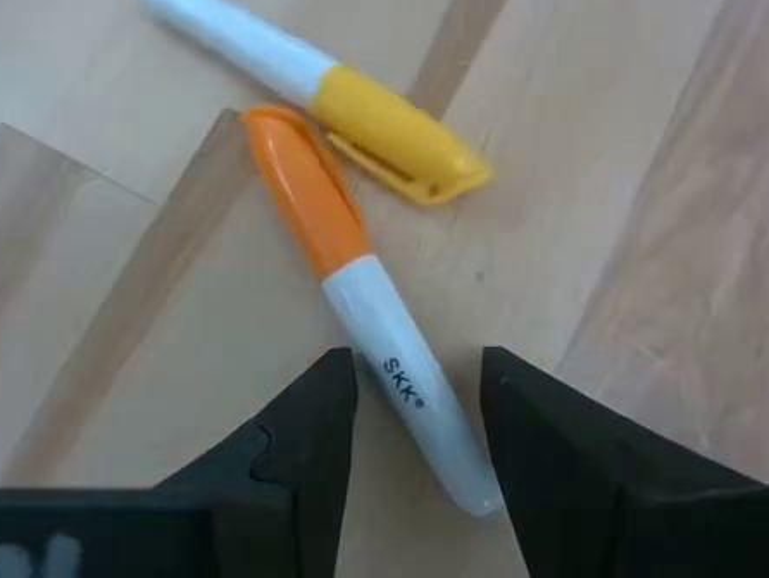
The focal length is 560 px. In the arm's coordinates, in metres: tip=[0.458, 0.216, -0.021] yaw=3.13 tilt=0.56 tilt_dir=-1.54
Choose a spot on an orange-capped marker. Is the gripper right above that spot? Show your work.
Orange-capped marker: at (361, 309)
Where the gripper would land: (416, 365)
Gap right in the picture ≈ -0.010 m
Gap up in the picture ≈ 0.008 m
Picture right, in the arm's axes = (cos(yaw), sin(yaw)) = (cos(3.13), sin(3.13)) = (-1.000, 0.012)
Picture up, in the arm's axes = (-sin(yaw), cos(yaw)) = (-0.012, -1.000)
Move = gap right · picture right + gap up · picture up = -0.010 · (-1.000, 0.012) + 0.008 · (-0.012, -1.000) = (0.010, -0.008) m
Target = tip + move = (0.458, 0.216) + (0.010, -0.008) = (0.468, 0.208) m
Distance to move = √(0.010² + (-0.008)²) = 0.013 m
Lined up (within 0.02 m)? 0.013 < 0.02, so yes
